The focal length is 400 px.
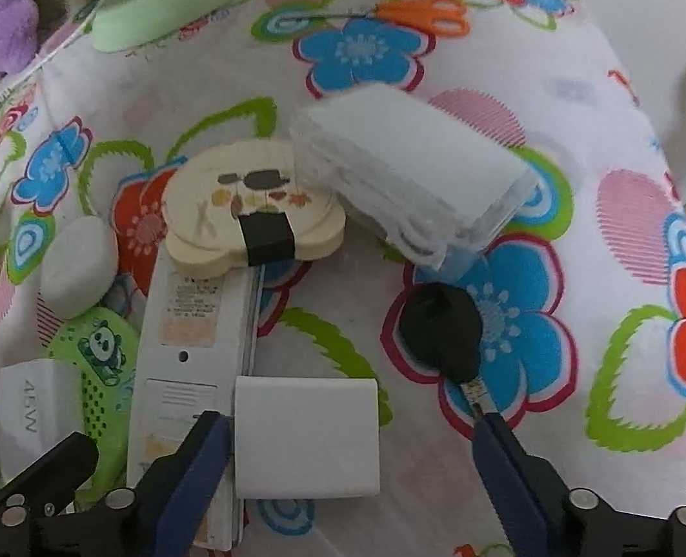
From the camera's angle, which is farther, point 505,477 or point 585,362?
point 585,362

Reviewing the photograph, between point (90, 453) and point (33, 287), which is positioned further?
point (33, 287)

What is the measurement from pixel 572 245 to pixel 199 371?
16.1 centimetres

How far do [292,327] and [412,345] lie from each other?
0.156 feet

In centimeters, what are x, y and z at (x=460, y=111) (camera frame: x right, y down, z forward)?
(5.9, -8.6, 18.5)

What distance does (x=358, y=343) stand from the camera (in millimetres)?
150

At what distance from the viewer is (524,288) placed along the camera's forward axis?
0.150 meters

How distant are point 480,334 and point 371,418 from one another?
5.4 centimetres

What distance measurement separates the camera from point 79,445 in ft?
0.373

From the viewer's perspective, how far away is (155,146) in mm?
202

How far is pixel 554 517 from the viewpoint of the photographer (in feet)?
0.201

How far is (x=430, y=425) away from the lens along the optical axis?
0.136 m

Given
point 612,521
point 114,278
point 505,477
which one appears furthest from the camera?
point 114,278

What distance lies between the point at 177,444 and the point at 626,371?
0.180 m

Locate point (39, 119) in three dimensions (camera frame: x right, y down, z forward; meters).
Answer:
(-0.255, -0.141, 0.243)

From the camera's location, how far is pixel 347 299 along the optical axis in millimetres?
157

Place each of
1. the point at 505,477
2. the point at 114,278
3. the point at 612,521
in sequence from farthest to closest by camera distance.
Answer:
the point at 114,278, the point at 505,477, the point at 612,521

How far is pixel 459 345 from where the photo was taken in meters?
0.142

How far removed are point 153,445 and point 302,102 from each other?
17.8cm

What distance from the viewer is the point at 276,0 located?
24.5 centimetres

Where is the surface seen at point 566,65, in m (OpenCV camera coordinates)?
(0.138, -0.138, 0.195)

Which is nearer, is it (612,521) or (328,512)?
(612,521)

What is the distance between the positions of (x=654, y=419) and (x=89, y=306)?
257 millimetres
